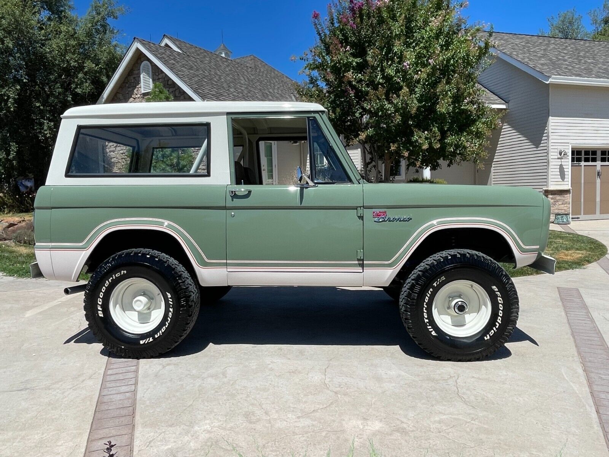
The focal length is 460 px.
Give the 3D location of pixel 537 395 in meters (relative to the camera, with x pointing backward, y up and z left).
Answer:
(-3.18, -1.17, -1.62)

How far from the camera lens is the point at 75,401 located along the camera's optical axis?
315 centimetres

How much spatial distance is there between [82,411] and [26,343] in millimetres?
1790

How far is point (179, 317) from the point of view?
3.79 meters

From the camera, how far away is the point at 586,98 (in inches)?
573

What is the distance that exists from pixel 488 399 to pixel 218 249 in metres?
2.32

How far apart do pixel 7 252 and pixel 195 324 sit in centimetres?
650

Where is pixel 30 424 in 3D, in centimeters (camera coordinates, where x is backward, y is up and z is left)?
(-284, -122, 170)

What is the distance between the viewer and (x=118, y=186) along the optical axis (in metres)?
3.82

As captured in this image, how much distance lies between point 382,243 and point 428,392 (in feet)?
3.86

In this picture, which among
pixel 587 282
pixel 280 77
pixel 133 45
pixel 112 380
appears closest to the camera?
pixel 112 380

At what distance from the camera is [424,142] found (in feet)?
35.2

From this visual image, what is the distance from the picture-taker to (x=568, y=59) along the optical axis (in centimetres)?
1620

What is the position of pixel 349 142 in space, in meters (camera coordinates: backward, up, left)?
(-12.02, 2.26, -1.19)

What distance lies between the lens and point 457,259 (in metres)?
3.68

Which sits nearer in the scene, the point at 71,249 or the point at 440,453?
the point at 440,453

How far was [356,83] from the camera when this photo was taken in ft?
36.3

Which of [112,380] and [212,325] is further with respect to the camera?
[212,325]

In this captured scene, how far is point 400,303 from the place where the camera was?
3.77 metres

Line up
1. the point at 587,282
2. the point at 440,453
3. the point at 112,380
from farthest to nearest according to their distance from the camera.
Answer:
the point at 587,282, the point at 112,380, the point at 440,453

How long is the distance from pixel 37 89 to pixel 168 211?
60.4 ft

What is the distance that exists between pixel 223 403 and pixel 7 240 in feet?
31.8

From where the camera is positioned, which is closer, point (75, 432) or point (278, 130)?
point (75, 432)
